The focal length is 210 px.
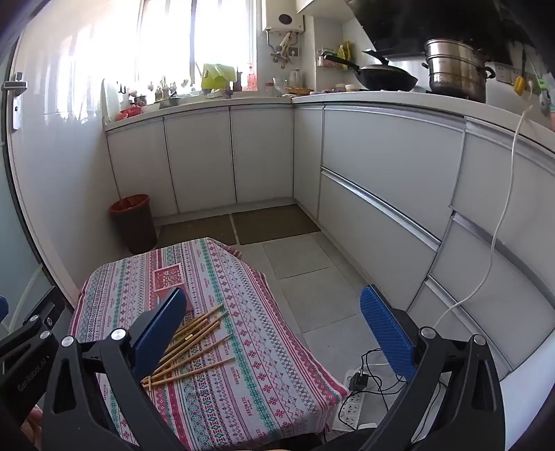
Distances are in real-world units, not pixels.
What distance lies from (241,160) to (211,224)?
0.460m

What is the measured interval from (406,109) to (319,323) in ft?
2.549

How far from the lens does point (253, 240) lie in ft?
3.980

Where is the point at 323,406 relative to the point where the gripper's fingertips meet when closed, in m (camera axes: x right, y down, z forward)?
(0.089, 0.284, 0.149)

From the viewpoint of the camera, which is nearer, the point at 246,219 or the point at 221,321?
the point at 221,321

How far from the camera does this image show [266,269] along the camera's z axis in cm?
100.6

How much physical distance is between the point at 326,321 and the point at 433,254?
17.97 inches

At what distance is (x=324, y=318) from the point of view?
751 mm

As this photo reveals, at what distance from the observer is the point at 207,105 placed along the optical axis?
41.14 inches

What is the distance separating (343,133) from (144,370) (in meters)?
0.930

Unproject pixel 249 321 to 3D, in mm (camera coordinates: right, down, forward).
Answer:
(-56, 213, 461)

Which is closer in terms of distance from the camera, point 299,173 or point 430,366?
point 430,366

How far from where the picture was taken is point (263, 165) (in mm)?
1352

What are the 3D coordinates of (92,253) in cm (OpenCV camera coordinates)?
(-87.6, 11.9, 75.2)

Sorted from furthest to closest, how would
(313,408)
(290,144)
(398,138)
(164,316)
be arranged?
1. (290,144)
2. (398,138)
3. (313,408)
4. (164,316)

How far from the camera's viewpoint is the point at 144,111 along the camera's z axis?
3.617 feet

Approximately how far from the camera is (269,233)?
126.5cm

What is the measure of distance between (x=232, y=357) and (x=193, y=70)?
6.474 ft

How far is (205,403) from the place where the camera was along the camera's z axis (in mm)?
282

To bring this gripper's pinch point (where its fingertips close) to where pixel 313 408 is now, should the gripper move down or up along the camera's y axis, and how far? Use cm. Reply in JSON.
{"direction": "down", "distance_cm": 28.3}

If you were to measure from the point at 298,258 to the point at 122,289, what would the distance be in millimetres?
806

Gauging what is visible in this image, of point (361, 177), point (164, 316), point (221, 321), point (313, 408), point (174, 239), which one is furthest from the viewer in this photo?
point (174, 239)

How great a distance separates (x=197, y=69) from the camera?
135.6 cm

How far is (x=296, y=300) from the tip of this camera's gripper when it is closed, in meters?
0.758

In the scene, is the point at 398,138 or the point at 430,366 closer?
the point at 430,366

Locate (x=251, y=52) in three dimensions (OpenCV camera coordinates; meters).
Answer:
(-0.191, -1.513, 1.362)

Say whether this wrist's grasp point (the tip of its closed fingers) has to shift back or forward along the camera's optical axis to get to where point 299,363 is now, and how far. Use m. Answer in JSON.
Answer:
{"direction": "forward", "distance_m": 0.235}
